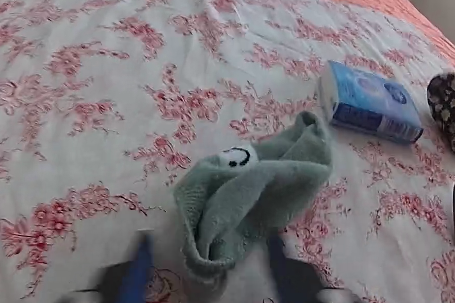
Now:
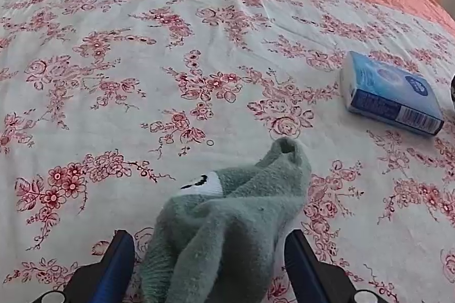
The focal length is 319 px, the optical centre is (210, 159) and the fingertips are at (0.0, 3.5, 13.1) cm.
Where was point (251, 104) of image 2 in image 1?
[233, 123]
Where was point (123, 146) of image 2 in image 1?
[106, 177]
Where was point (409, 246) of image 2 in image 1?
[397, 258]
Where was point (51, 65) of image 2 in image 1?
[20, 86]
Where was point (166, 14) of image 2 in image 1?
[137, 24]
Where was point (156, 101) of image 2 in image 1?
[136, 124]
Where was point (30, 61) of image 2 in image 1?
out of view
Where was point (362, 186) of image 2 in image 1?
[349, 203]
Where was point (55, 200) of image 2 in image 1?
[43, 242]
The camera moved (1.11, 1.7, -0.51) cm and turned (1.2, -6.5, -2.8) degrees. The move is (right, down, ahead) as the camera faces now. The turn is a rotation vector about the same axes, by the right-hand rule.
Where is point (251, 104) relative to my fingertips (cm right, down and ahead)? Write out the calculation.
In image 1: (233, 123)
Lens distortion: small
With the camera's turn undone = (233, 123) rotated by (-1.2, 6.5, 2.8) degrees = (271, 131)
Shift in y = 131 - 104 = 27 px
Pixels from centre = 131 - 159 = -28 px
Depth = (focal length * move down - pixels from centre * move ahead) / shift = (319 * 1.7 - (-28) * (-0.51)) / 27 = (542.3 - 14.28) / 27 = 528.02 / 27 = 19.6 cm
Right of the camera = (x - centre x) * depth / focal length = (251 - 210) * 19.6 / 319 = 2.5 cm
Down from the camera = (y - centre y) * depth / focal length = (104 - 159) * 19.6 / 319 = -3.4 cm
From the fingertips = (right, down, depth) - fingertips = (2.5, -3.4, 19.6) - (0.0, 3.5, 13.1) = (2.5, -6.9, 6.5) cm
Would closing now pinch that exact spot? no
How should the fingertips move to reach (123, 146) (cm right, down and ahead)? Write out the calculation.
In image 1: (106, 177)
Lens distortion: small
With the camera's turn undone = (106, 177) rotated by (-1.2, 6.5, 2.8) degrees = (144, 179)
Shift in y = 179 - 146 = 33 px
Pixels from centre = 179 - 159 = 20 px
Depth = (focal length * move down - pixels from centre * move ahead) / shift = (319 * 1.7 - 20 * (-0.51)) / 33 = (542.3 - (-10.2)) / 33 = 552.5 / 33 = 16.7 cm
Right of the camera = (x - centre x) * depth / focal length = (123 - 210) * 16.7 / 319 = -4.6 cm
Down from the camera = (y - centre y) * depth / focal length = (146 - 159) * 16.7 / 319 = -0.7 cm
From the fingertips = (right, down, depth) - fingertips = (-4.6, -0.7, 16.7) - (0.0, 3.5, 13.1) = (-4.6, -4.2, 3.6) cm
Would closing now pinch that exact spot? no
